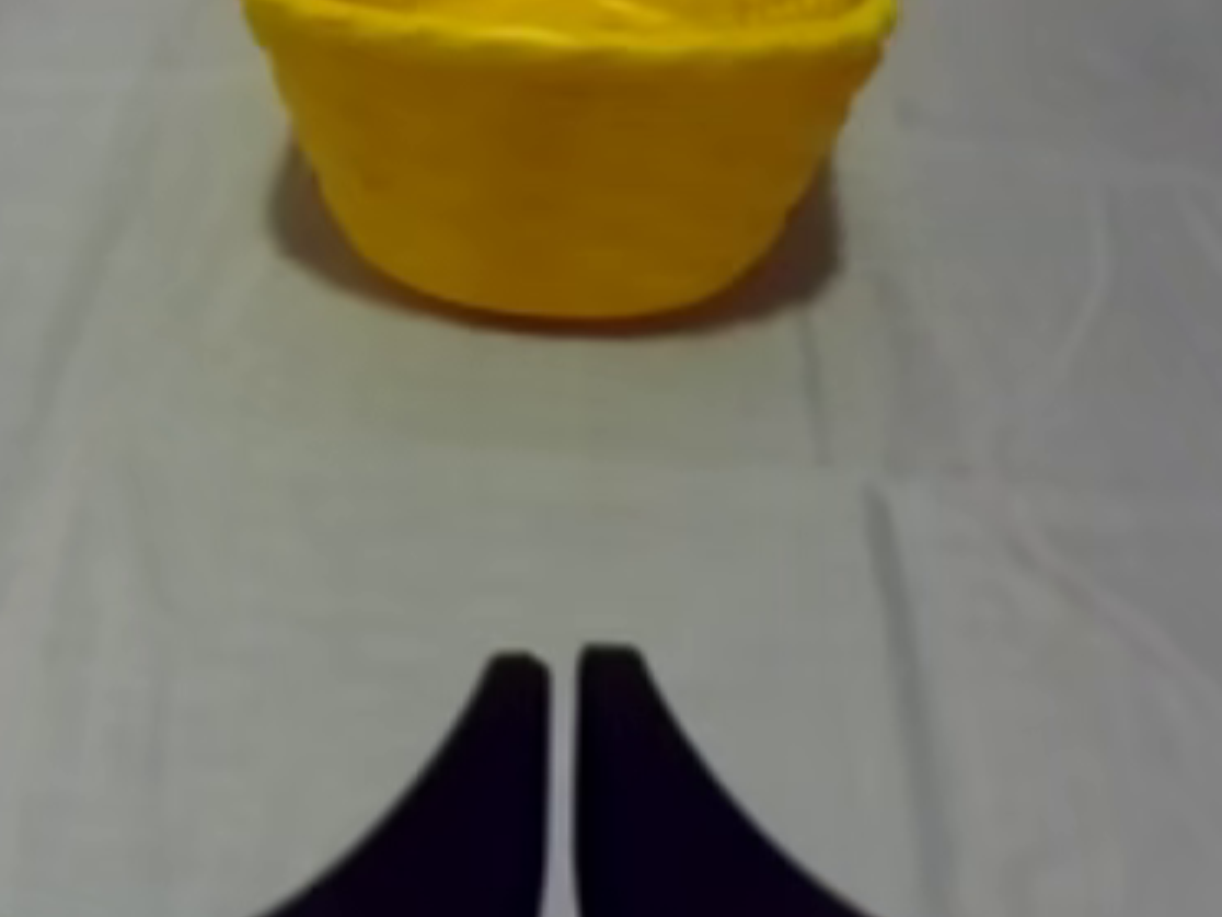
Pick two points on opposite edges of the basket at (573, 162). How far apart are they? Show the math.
Actual size ~ 15.4 cm
Edges: (277, 78), (865, 78)
Size in pixels = 865 - 277 = 588 px
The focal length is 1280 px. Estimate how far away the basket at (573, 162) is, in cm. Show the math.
Distance from the camera = focal length * actual size / size in pixels = 1280 * 15.4 / 588 = 33.5 cm
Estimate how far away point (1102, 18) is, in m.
0.56
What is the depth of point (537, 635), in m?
0.31
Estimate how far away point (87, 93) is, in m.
0.43
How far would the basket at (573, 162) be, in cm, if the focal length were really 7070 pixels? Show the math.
Distance from the camera = focal length * actual size / size in pixels = 7070 * 15.4 / 588 = 185.2 cm
